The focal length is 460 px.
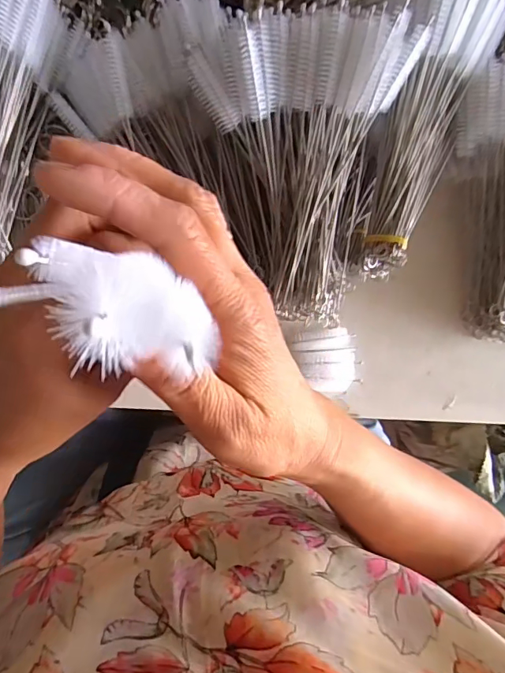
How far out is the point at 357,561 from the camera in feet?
0.781

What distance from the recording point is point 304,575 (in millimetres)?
221

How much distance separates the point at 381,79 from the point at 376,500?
0.892 feet

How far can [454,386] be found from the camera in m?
0.452

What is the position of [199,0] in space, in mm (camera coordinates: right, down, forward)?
(-39, -234, 340)

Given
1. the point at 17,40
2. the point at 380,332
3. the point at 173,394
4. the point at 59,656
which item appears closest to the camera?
the point at 173,394

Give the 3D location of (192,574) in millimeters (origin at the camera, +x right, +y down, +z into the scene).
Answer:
(-31, 122, 223)

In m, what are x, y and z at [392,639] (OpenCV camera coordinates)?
(0.064, 0.139, 0.203)

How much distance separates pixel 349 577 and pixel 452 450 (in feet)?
2.674

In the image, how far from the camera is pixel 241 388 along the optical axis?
0.160m

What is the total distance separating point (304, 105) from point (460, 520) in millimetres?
286

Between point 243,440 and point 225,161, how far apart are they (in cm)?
26.3

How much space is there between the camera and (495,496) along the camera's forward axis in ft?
3.099

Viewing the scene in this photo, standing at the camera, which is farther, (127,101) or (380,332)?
(380,332)

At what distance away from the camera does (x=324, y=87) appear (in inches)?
12.77

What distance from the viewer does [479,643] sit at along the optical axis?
20.1 cm

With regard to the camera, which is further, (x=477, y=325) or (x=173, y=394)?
(x=477, y=325)

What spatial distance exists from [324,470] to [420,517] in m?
0.094

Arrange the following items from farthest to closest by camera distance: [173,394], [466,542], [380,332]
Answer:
[380,332] → [466,542] → [173,394]

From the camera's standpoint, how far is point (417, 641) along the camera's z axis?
204 mm

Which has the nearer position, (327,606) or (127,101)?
(327,606)

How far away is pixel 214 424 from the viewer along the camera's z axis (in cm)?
15.2

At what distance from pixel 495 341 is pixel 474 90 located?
0.713ft
